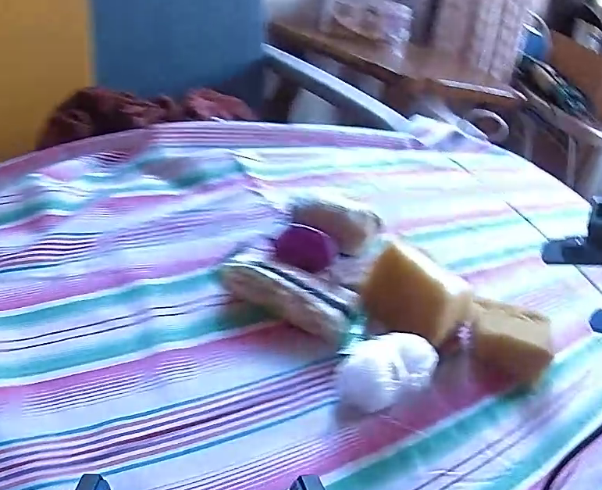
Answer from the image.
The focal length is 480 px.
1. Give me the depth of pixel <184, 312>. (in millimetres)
Pixel <184, 312> sits about 311 mm away.
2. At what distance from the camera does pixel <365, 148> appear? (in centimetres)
Somewhere near 61.6 cm.
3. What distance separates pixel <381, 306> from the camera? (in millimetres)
Around 342 mm.
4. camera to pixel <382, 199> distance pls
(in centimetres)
Somewhere near 50.6 cm.
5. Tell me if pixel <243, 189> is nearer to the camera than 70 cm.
yep
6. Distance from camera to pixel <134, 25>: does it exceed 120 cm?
nope
